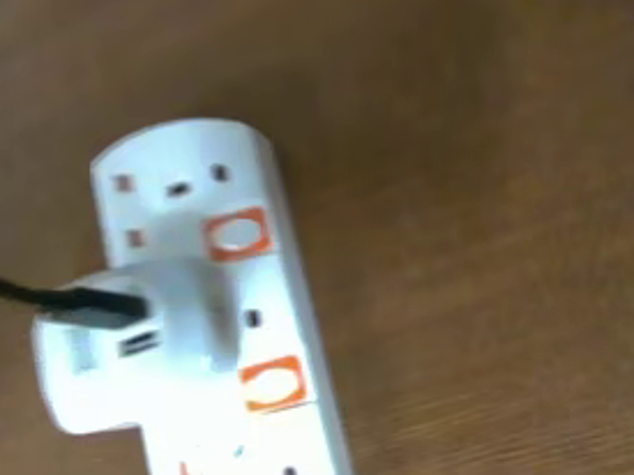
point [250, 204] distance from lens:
27.1 centimeters
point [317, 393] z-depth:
25.5 centimeters
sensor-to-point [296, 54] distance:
30.3 centimeters
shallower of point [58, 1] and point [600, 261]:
Point [600, 261]
